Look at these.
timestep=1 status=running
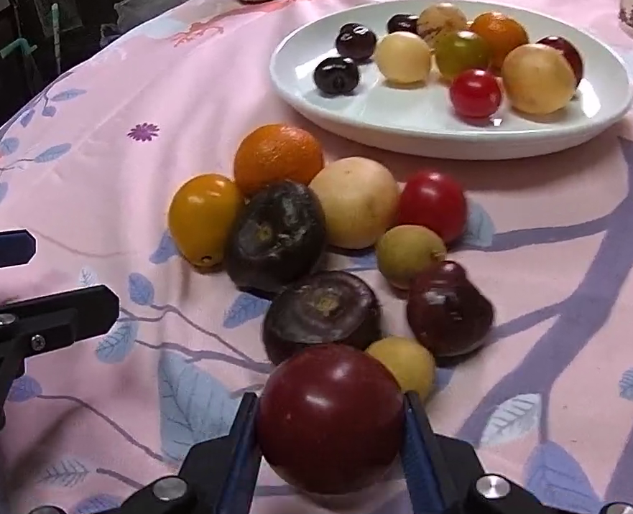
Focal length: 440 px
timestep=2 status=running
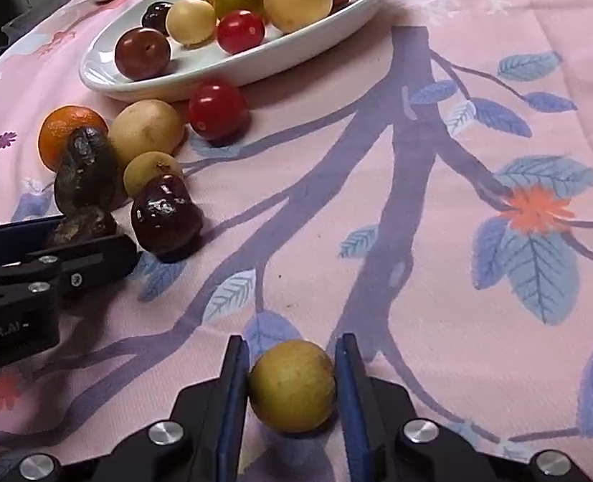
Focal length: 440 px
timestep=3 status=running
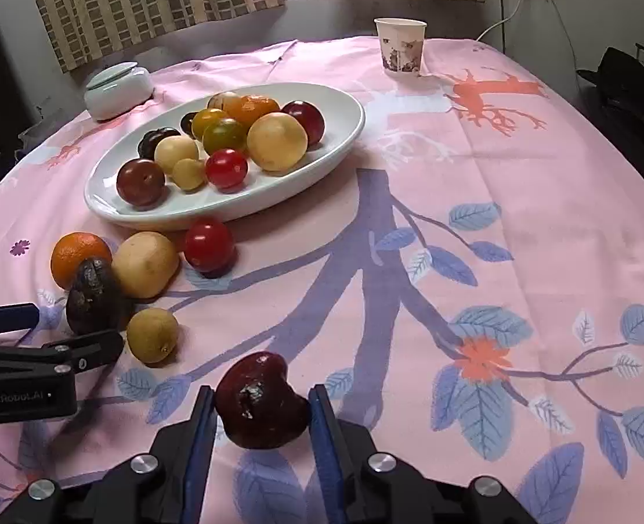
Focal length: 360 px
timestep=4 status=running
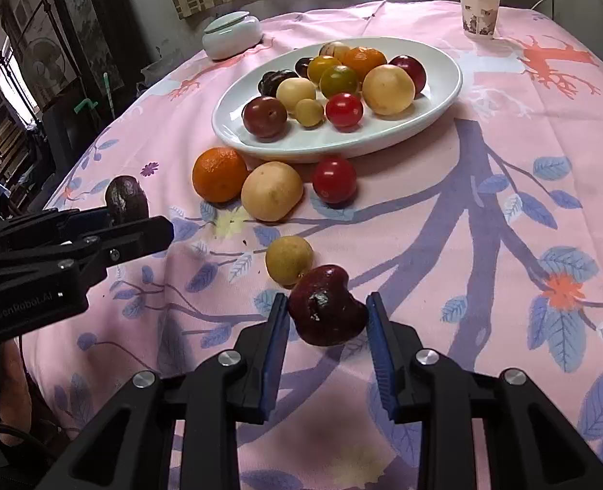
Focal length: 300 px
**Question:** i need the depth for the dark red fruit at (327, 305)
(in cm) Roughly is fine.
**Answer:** 11 centimeters

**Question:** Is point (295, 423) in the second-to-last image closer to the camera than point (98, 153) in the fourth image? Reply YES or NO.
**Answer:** YES

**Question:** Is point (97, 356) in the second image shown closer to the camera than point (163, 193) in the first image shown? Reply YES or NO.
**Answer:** YES

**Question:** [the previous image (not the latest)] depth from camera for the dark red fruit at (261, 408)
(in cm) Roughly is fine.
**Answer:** 10 centimeters

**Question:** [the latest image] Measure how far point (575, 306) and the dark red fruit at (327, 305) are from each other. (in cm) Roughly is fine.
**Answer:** 14 centimeters

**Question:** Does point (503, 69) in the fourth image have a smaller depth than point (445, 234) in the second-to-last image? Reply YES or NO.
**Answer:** NO

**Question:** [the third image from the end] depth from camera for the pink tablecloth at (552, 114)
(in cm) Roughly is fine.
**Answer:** 17 centimeters

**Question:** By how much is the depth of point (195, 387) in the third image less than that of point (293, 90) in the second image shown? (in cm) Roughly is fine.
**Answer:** 9 centimeters

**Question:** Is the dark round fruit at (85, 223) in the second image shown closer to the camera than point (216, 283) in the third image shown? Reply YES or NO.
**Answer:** YES

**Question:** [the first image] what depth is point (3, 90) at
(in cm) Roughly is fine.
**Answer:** 155 centimeters

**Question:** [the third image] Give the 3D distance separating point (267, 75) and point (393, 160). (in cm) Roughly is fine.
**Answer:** 35 centimeters

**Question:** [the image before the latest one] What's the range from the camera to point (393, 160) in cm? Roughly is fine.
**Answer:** 28 centimeters

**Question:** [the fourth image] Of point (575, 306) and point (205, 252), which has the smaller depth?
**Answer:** point (575, 306)

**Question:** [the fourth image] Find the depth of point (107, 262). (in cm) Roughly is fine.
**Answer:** 12 centimeters

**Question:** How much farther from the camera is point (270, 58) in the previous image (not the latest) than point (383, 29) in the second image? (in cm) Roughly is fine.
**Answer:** 33 centimeters

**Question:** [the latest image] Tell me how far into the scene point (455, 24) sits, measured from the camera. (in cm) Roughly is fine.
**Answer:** 37 centimeters

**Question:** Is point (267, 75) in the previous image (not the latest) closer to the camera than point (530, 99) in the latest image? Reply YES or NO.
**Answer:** NO

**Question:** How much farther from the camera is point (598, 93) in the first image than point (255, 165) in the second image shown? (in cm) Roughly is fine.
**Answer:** 4 centimeters

